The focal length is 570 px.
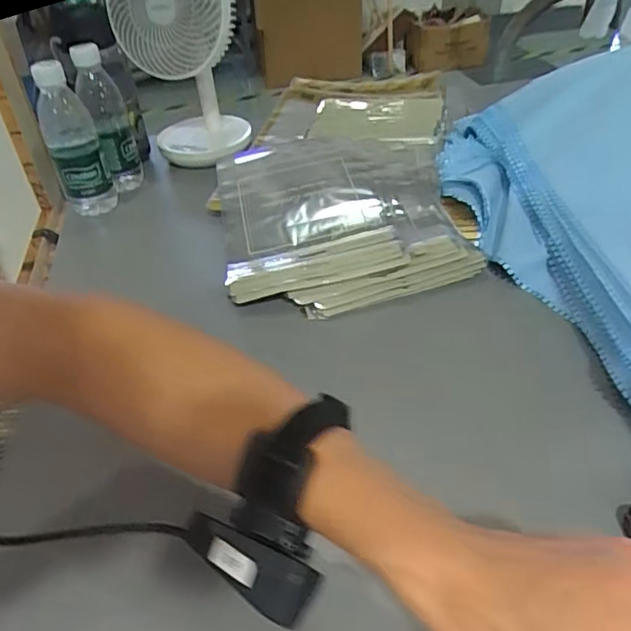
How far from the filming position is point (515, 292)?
53.8 centimetres

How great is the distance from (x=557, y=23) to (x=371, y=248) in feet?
8.090

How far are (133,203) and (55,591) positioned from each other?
501mm

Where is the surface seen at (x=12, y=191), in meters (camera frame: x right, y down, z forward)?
(-0.412, -0.169, 0.768)

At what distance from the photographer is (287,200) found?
24.77 inches

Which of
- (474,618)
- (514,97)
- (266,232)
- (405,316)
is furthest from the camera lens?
(514,97)

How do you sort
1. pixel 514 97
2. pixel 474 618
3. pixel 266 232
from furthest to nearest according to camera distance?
pixel 514 97
pixel 266 232
pixel 474 618

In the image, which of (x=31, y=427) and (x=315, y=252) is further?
(x=315, y=252)

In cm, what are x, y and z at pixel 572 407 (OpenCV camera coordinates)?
(20.1, 7.2, 44.5)

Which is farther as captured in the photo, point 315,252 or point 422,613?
point 315,252

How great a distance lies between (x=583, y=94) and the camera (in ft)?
2.020

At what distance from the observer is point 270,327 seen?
0.530 meters

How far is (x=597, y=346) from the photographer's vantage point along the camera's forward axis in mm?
470

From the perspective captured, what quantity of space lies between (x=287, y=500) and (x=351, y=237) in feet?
1.167

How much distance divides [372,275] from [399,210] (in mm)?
107

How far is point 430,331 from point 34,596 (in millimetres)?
355

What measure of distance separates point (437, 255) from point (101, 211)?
16.61 inches

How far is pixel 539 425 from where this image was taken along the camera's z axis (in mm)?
458

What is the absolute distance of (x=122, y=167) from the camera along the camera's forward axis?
2.344 feet

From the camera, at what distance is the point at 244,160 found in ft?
2.406

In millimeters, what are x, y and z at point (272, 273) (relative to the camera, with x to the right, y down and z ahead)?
(-41, -41, 547)

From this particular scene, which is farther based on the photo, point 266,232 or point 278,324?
point 266,232

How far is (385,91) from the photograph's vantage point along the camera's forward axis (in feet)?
2.895
